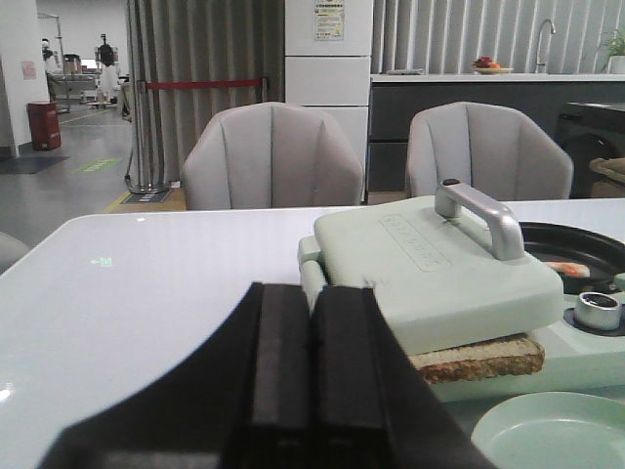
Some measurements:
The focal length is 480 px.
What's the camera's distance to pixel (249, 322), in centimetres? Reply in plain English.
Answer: From the lens, pixel (249, 322) is about 9.6 cm away.
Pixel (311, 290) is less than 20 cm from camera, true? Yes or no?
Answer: no
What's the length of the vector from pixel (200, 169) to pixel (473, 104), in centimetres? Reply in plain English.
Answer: The real-world distance between pixel (200, 169) and pixel (473, 104) is approximately 84.2 cm.
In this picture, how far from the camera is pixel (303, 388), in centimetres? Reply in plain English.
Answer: Pixel (303, 388) appears at a camera distance of 8.1 cm.
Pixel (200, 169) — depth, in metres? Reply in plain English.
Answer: The camera sees pixel (200, 169) at a depth of 1.276 m.
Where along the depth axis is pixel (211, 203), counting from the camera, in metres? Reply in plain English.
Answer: The distance between the lens and pixel (211, 203) is 1.307 m.
